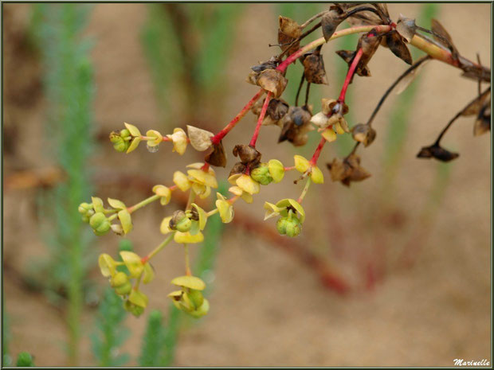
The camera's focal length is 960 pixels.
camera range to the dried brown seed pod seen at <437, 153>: 8.4 in.
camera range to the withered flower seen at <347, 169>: 8.0 in.
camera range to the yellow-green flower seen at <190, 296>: 7.1 in.
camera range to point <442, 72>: 17.8 in.
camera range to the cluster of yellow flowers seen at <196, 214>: 6.8 in.
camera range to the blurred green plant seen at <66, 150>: 12.0 in.
